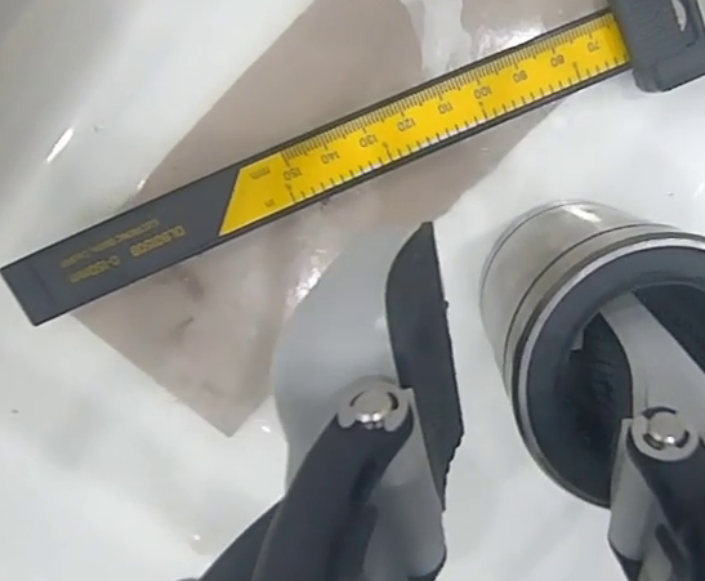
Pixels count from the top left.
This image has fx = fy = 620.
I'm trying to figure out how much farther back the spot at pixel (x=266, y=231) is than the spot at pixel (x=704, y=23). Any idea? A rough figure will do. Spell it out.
four centimetres

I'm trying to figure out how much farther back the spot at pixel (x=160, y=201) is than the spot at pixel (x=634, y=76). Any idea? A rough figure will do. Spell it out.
two centimetres

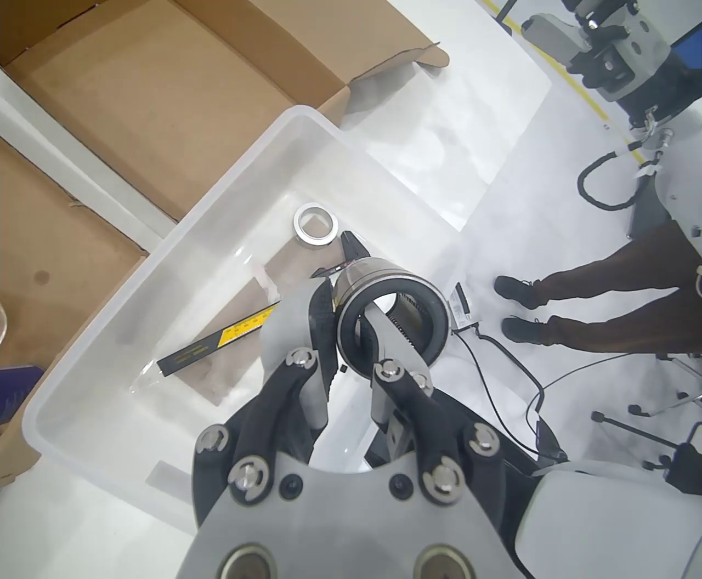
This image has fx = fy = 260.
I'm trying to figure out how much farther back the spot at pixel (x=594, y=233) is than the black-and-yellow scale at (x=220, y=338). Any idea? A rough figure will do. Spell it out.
one hundred thirty-three centimetres

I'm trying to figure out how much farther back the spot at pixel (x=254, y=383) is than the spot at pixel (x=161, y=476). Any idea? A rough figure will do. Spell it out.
eight centimetres

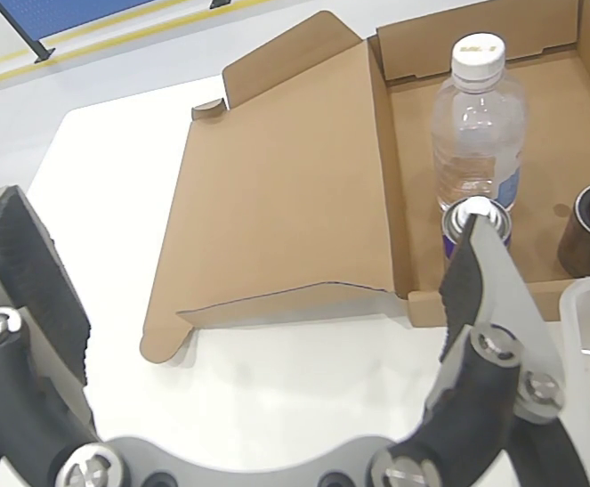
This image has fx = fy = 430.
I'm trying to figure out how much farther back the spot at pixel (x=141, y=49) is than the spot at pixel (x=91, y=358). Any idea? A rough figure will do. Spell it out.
one hundred ninety-two centimetres

